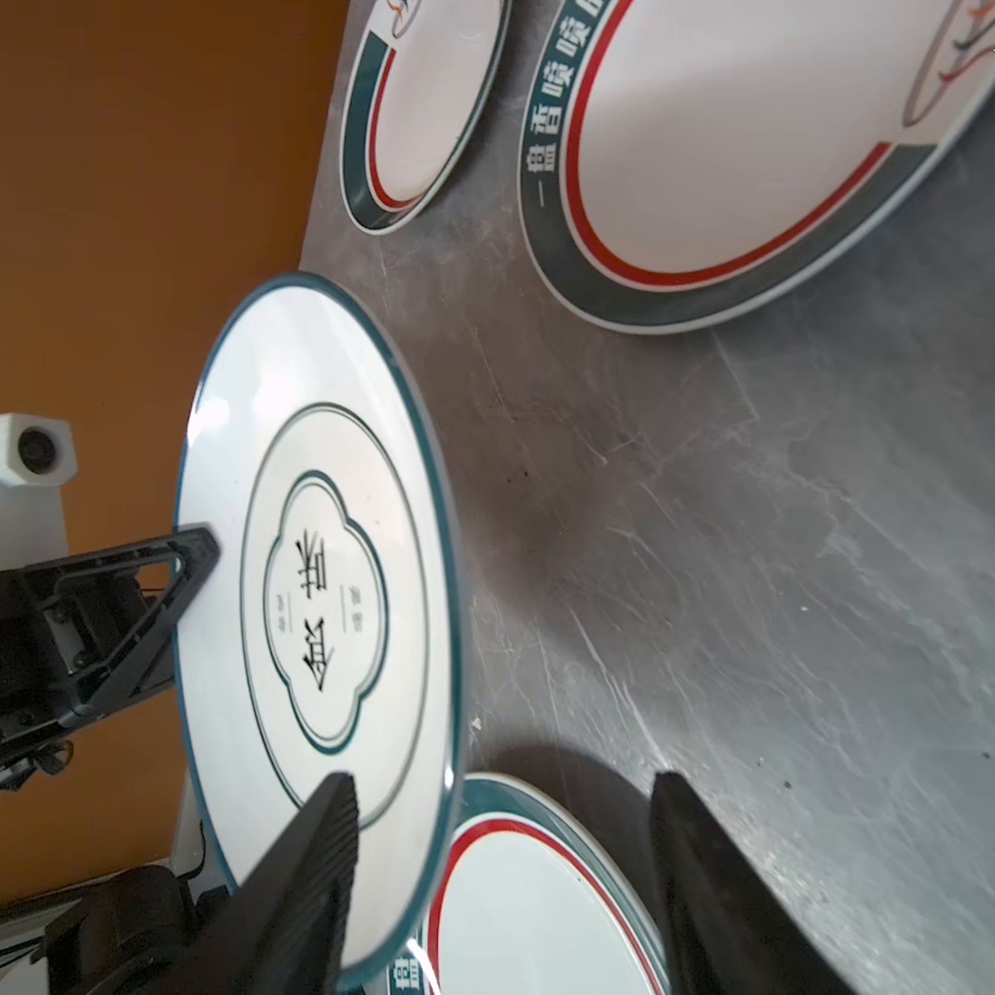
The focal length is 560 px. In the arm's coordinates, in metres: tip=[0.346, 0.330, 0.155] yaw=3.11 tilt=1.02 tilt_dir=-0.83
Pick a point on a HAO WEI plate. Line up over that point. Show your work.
HAO WEI plate: at (731, 129)
Going straight down, the gripper lands at: (807, 698)
Gap right in the image ≈ -0.006 m
Gap up in the image ≈ 0.206 m
Image right, in the arm's axes = (cos(yaw), sin(yaw)) = (cos(3.11), sin(3.11)) = (-1.000, 0.032)
Image up, in the arm's axes = (-sin(yaw), cos(yaw)) = (-0.032, -1.000)
Move = gap right × image right + gap up × image up = -0.006 × (-1.000, 0.032) + 0.206 × (-0.032, -1.000) = (-0.001, -0.206) m
New position = tip + move = (0.346, 0.330) + (-0.001, -0.206) = (0.345, 0.124) m
Distance to move = √((-0.001)² + (-0.206)²) = 0.206 m
Lined up before the move (within 0.02 m)? 0.206 ≥ 0.02, so no
